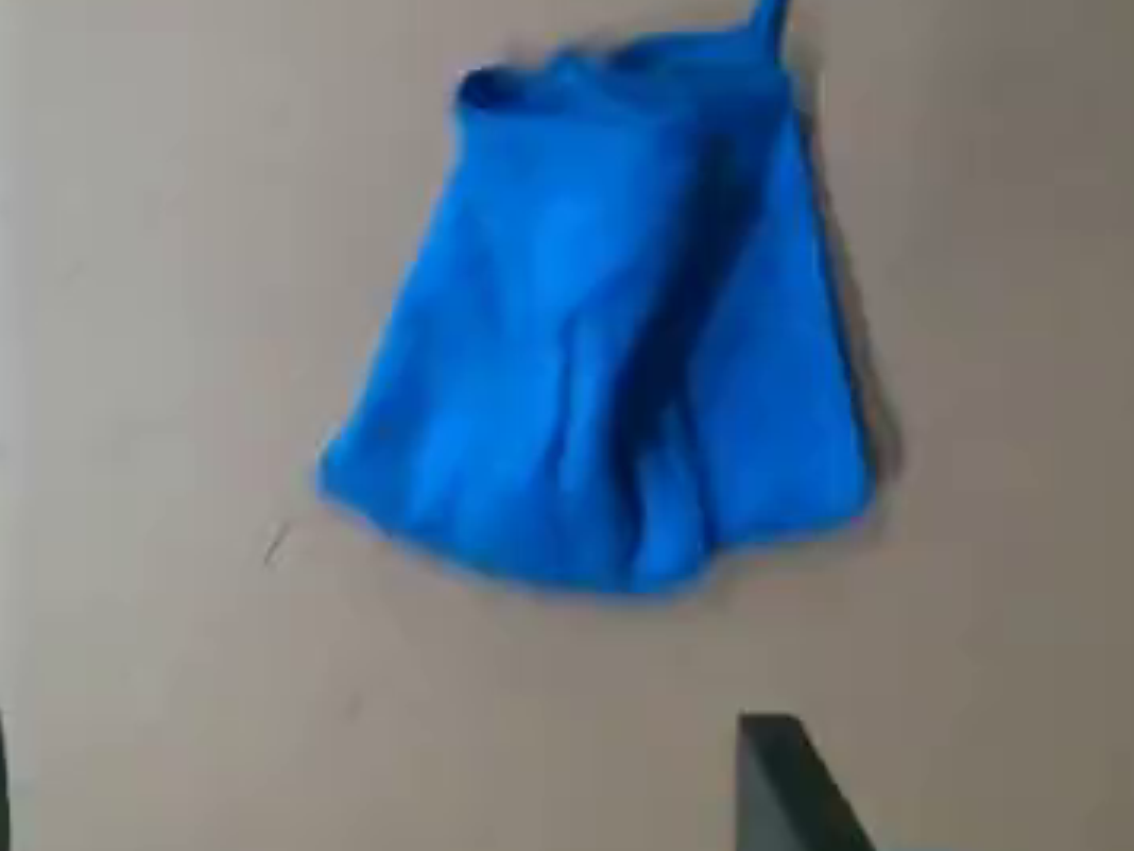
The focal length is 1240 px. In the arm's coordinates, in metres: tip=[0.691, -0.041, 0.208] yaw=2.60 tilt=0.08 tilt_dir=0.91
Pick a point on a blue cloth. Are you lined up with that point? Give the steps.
Blue cloth: pixel (610, 396)
Where the gripper would land: (424, 359)
Gap right in the picture ≈ 0.050 m
Gap up in the picture ≈ -0.008 m
Picture right, in the arm's axes = (cos(yaw), sin(yaw)) = (cos(2.60), sin(2.60)) = (-0.857, 0.516)
Picture up, in the arm's axes = (-sin(yaw), cos(yaw)) = (-0.516, -0.857)
Move = gap right · picture right + gap up · picture up = 0.050 · (-0.857, 0.516) + (-0.008) · (-0.516, -0.857) = (-0.039, 0.033) m
Target = tip + move = (0.691, -0.041) + (-0.039, 0.033) = (0.652, -0.008) m
Distance to move = √((-0.039)² + 0.033²) = 0.051 m
Lined up (within 0.02 m)? 0.051 ≥ 0.02, so no
